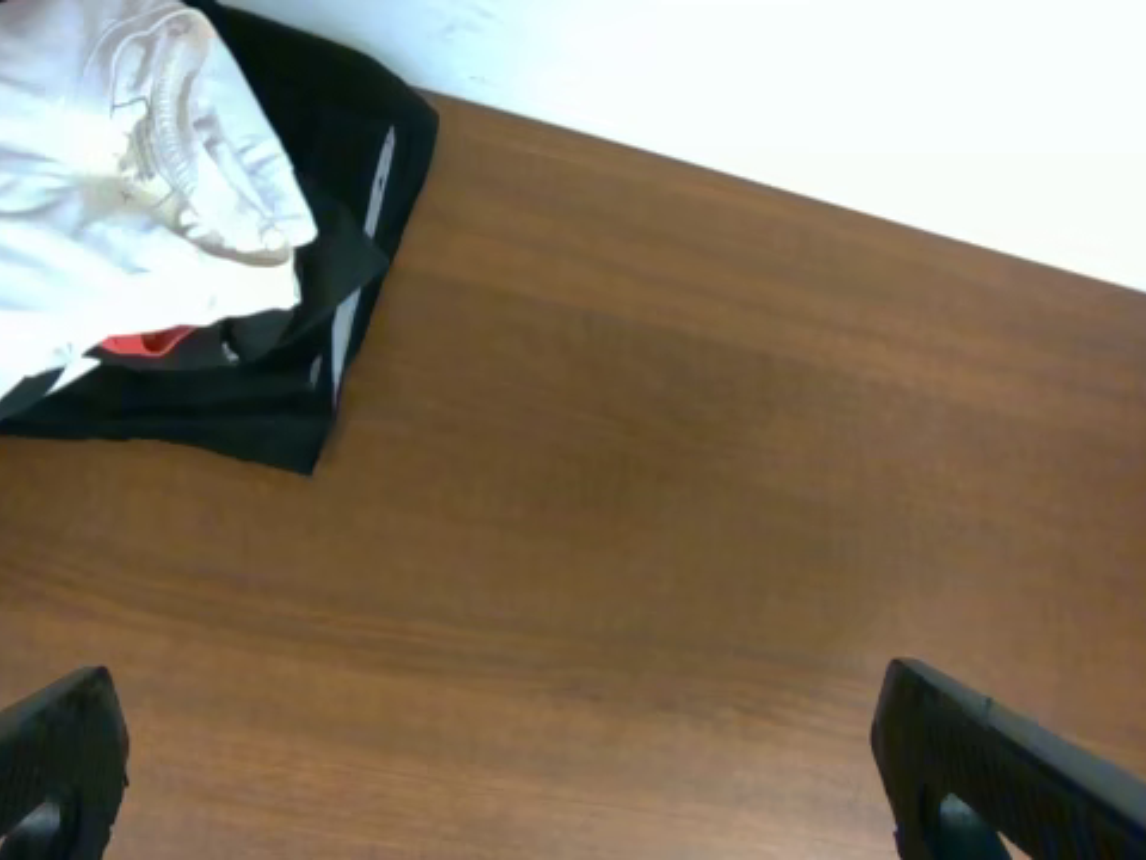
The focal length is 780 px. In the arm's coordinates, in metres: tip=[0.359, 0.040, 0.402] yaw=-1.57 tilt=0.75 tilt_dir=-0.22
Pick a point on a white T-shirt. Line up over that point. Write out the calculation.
White T-shirt: at (53, 177)
Spot straight below the gripper: (372, 661)
Error right in the image ≈ -0.182 m
Error up in the image ≈ 0.241 m
Image right, in the arm's axes = (cos(yaw), sin(yaw)) = (cos(-1.57), sin(-1.57)) = (0.001, -1.000)
Image up, in the arm's axes = (-sin(yaw), cos(yaw)) = (1.000, 0.001)
Move = error right × image right + error up × image up = -0.182 × (0.001, -1.000) + 0.241 × (1.000, 0.001) = (0.241, 0.182) m
Target = tip + move = (0.359, 0.040) + (0.241, 0.182) = (0.600, 0.222) m
Length of the move = √(0.241² + 0.182²) = 0.302 m
Already lined up (within 0.02 m)? 0.302 ≥ 0.02, so no
